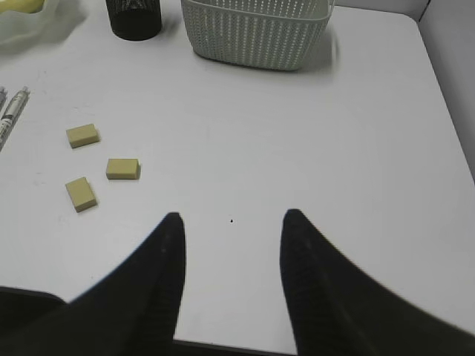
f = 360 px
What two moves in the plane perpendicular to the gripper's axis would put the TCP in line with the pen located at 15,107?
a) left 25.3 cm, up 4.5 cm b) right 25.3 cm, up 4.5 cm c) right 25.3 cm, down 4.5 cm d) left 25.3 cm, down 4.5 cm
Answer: d) left 25.3 cm, down 4.5 cm
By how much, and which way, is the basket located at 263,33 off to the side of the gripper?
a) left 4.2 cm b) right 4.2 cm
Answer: b) right 4.2 cm
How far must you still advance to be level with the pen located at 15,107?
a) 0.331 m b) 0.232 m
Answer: a) 0.331 m
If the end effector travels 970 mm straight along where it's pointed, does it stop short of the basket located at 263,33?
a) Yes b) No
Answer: b) No
